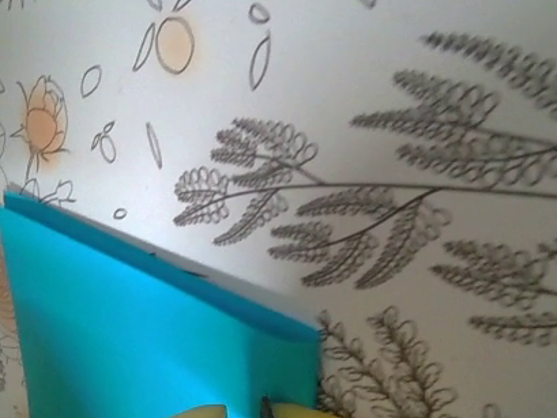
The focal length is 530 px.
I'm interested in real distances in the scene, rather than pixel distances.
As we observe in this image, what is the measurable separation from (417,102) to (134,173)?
5.8cm

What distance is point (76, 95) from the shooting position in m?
0.110

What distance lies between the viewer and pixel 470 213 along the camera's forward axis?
0.217ft

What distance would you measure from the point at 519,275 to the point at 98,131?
8.2 centimetres

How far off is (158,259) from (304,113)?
0.045m

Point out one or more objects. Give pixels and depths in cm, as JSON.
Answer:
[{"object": "paper", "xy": [145, 334], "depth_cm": 10.9}]

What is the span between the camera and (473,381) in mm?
70

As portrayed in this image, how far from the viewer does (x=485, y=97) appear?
0.063 metres

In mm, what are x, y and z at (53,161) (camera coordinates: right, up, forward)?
(-52, 11, 120)

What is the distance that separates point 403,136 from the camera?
70mm

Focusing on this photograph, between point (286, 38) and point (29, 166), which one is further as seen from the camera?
point (29, 166)

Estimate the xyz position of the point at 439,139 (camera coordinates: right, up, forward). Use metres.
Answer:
(0.020, 0.008, 0.067)

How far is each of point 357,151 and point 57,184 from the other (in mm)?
78

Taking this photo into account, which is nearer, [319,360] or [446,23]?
[446,23]

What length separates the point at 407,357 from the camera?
75 millimetres

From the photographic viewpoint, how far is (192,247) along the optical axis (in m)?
0.098

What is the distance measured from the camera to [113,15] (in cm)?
9.8

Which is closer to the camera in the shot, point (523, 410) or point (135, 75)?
point (523, 410)
